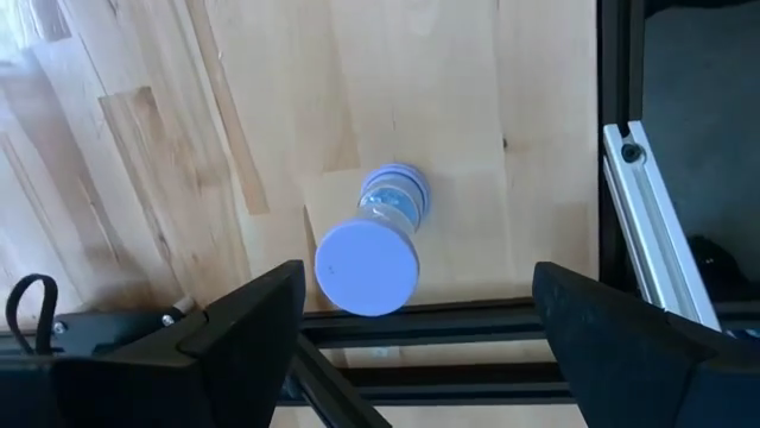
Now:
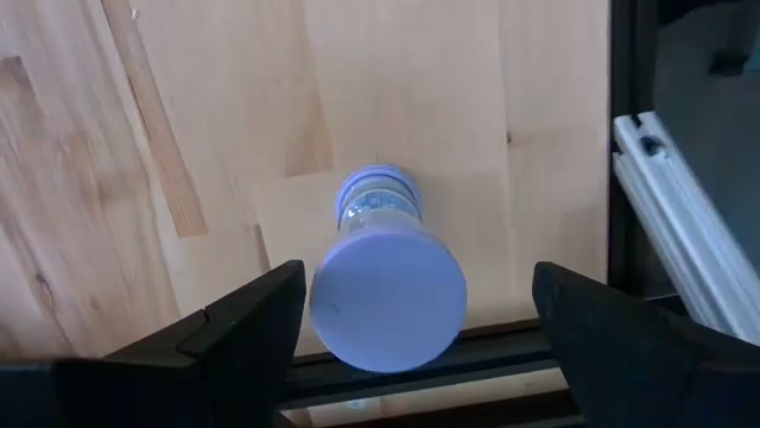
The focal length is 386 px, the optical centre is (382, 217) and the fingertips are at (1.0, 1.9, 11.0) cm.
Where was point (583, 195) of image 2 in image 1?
[575, 192]
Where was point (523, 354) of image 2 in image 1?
[519, 325]
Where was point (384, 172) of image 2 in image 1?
[397, 171]
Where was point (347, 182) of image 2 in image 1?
[369, 177]
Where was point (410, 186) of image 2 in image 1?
[419, 182]
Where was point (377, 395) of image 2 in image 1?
[394, 345]
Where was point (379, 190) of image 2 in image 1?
[389, 186]
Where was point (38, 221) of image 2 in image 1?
[159, 199]
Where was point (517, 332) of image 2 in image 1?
[513, 306]
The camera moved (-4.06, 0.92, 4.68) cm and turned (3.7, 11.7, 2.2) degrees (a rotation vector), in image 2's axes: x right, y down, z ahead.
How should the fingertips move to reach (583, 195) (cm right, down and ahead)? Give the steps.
In image 1: (575, 192)
Lens distortion: small
Corrected for the turn = (575, 192) rotated by (-3.7, -11.7, -2.2) degrees = (484, 213)
Disparity in x = 484 - 583 = -99 px
Pixels from centre = 484 - 382 = 102 px
Depth = (focal length * move right - pixels from centre * move ahead) / disparity = (386 * (-4.06) - 102 * 4.68) / (-99) = (-1567.16 - 477.36) / (-99) = -2044.52 / (-99) = 20.7 cm
Right of the camera = (x - centre x) * depth / focal length = (583 - 382) * 20.7 / 386 = 10.8 cm
Down from the camera = (y - centre y) * depth / focal length = (195 - 217) * 20.7 / 386 = -1.2 cm
Offset = (right, down, depth) - fingertips = (10.8, -1.2, 20.7) - (1.0, 1.9, 11.0) = (9.8, -3.1, 9.7) cm
If I closed now, would that point be between the fingertips? no
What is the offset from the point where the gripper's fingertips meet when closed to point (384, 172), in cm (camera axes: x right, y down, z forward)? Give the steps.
In image 1: (397, 171)
Lens distortion: small
Corrected for the turn = (397, 171) rotated by (-3.7, -11.7, -2.2) degrees = (316, 197)
Disparity in x = 316 - 384 = -68 px
Pixels from centre = 316 - 382 = -66 px
Depth = (focal length * move right - pixels from centre * move ahead) / disparity = (386 * (-4.06) - (-66) * 4.68) / (-68) = (-1567.16 - (-308.88)) / (-68) = -1258.28 / (-68) = 18.5 cm
Right of the camera = (x - centre x) * depth / focal length = (384 - 382) * 18.5 / 386 = 0.1 cm
Down from the camera = (y - centre y) * depth / focal length = (172 - 217) * 18.5 / 386 = -2.2 cm
Offset = (right, down, depth) - fingertips = (0.1, -2.2, 18.5) - (1.0, 1.9, 11.0) = (-0.9, -4.1, 7.5) cm
If I closed now, would that point be between the fingertips? no
